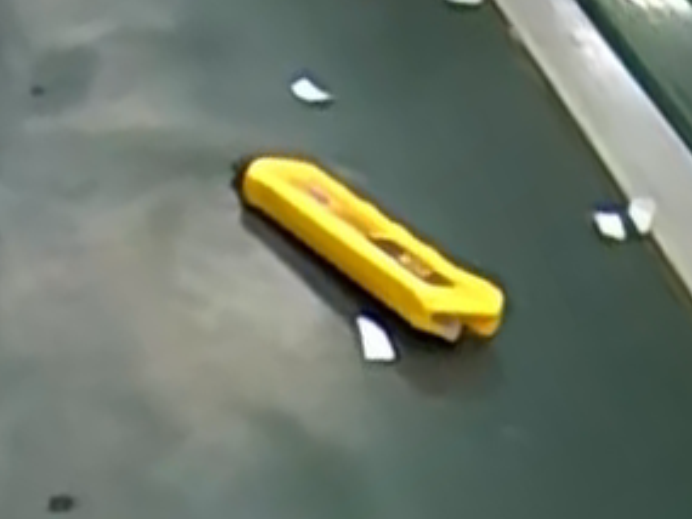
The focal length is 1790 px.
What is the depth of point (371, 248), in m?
0.69
